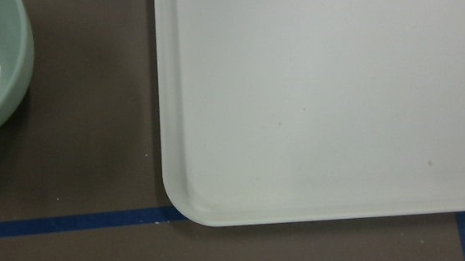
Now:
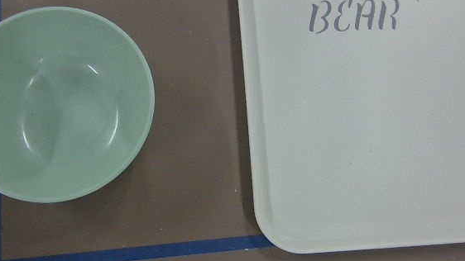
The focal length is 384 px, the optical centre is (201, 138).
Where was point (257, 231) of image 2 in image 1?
[169, 202]
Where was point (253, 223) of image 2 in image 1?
[164, 192]
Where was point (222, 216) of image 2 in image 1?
[130, 185]
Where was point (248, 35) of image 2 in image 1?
out of view
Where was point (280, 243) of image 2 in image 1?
[194, 215]
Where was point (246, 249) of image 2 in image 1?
[157, 222]
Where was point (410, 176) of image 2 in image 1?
[351, 136]
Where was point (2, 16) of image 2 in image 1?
out of view
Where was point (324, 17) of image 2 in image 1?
out of view
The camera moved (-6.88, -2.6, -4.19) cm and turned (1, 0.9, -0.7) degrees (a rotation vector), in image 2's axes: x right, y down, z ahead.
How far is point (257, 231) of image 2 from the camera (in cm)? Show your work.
In image 1: (169, 202)
Lens distortion: small
With the camera's turn undone = (169, 202) rotated by (-1, -0.9, 0.7) degrees = (162, 209)
Shift in x = 162 − 257 = -95 px
Pixels from centre = 162 − 201 = -39 px
Depth = (focal length × move right − pixels from centre × move ahead) / shift = (384 × (-6.88) − (-39) × (-4.19)) / (-95) = (-2641.92 − 163.41) / (-95) = -2805.33 / (-95) = 29.5 cm
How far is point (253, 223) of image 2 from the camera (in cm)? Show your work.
In image 1: (164, 192)
Lens distortion: small
With the camera's turn undone = (164, 192) rotated by (-1, -0.9, 0.7) degrees = (157, 198)
Shift in x = 157 − 253 = -96 px
Pixels from centre = 157 − 201 = -44 px
Depth = (focal length × move right − pixels from centre × move ahead) / shift = (384 × (-6.88) − (-44) × (-4.19)) / (-96) = (-2641.92 − 184.36) / (-96) = -2826.28 / (-96) = 29.4 cm
